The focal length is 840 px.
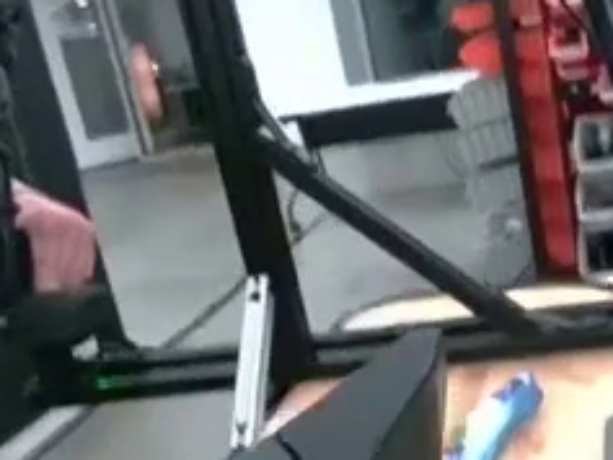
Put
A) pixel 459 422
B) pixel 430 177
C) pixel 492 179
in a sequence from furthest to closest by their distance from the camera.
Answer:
pixel 430 177 → pixel 492 179 → pixel 459 422

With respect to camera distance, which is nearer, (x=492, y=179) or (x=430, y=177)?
(x=492, y=179)

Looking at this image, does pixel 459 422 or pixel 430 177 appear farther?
pixel 430 177

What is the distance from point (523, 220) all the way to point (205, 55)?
2276 millimetres

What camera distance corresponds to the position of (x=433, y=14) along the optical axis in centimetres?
514.0

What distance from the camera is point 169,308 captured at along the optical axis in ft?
13.159

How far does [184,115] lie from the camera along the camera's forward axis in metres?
5.394

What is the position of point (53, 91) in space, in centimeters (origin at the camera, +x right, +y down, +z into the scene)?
(-89.3, -50.8, 334.9)

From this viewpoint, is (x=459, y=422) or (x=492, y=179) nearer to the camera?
(x=459, y=422)

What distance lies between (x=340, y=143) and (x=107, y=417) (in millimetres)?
2544

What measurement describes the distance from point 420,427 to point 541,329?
0.670m

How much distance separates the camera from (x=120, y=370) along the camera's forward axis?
2.981 feet

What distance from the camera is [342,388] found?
86mm

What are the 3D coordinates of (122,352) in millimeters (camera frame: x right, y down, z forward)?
(-181, 127, 934)

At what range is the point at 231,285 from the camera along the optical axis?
4138mm

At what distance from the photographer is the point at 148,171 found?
18.345ft

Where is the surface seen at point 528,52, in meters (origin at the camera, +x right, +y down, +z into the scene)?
(0.690, -0.556, 2.536)

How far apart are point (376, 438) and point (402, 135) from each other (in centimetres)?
512.8

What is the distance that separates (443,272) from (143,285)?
370.7 centimetres

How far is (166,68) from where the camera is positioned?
210.44 inches

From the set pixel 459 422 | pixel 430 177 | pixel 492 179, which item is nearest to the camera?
pixel 459 422

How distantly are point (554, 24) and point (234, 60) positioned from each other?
74.82 inches

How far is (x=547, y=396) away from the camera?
65.0 centimetres
